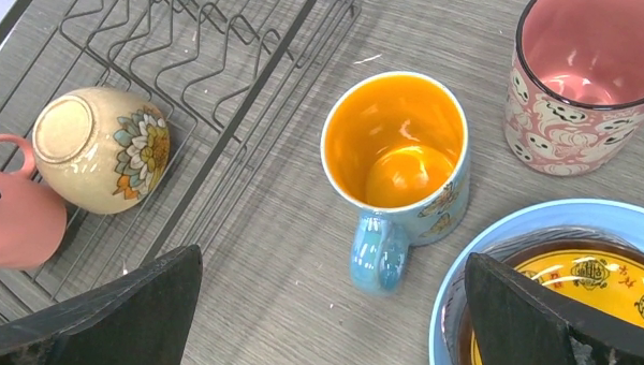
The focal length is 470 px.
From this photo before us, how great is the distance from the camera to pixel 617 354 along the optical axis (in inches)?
2.63

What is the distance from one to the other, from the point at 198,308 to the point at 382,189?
0.19 metres

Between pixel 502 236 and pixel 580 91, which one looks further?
pixel 580 91

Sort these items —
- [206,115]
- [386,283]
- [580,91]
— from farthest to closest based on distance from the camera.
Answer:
[206,115] > [580,91] > [386,283]

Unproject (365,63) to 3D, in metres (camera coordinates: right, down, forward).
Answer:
(0.039, -0.104, 0.416)

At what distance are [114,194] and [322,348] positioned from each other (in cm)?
21.4

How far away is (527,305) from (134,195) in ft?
1.21

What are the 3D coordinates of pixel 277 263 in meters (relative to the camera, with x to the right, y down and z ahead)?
(-0.037, 0.068, 0.384)

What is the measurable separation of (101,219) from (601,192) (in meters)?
0.43

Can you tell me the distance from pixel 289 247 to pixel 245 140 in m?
0.10

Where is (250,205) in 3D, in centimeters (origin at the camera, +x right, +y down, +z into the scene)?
(-6.2, 2.1, 40.8)

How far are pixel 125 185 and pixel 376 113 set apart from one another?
0.22 meters

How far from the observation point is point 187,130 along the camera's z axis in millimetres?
451

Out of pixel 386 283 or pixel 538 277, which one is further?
pixel 538 277

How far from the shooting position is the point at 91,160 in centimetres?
37.3

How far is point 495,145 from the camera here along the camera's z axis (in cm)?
36.0

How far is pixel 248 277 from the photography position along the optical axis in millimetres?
388

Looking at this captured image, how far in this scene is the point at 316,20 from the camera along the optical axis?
17.53 inches

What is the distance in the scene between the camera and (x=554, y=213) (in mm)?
307

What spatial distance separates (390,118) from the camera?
31.8cm

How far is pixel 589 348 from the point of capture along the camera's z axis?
0.07 m

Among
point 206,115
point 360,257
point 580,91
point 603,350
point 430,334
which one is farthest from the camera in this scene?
point 206,115
